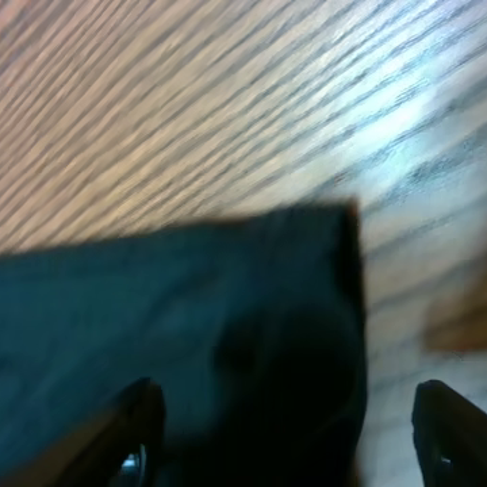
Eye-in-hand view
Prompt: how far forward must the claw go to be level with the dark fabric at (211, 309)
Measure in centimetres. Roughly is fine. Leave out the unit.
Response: 4

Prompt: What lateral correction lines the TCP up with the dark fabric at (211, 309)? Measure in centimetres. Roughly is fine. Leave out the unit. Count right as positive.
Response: -2

